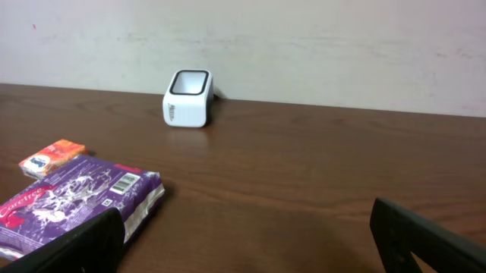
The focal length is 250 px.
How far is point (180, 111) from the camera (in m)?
0.48
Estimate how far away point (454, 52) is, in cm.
48.3
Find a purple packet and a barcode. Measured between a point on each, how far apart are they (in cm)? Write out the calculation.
Purple packet: at (93, 185), depth ≈ 26.6 cm
Barcode: at (129, 179), depth ≈ 28.1 cm
Offset across the image ≈ 3.3 cm
Depth offset = 28.1 - 26.6 = 1.5 cm
Total distance = √(offset across the image² + depth offset²) = √(3.3² + 1.5²) = 3.6 cm
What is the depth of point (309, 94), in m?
0.58
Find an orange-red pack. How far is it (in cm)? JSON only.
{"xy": [51, 158], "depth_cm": 36.5}
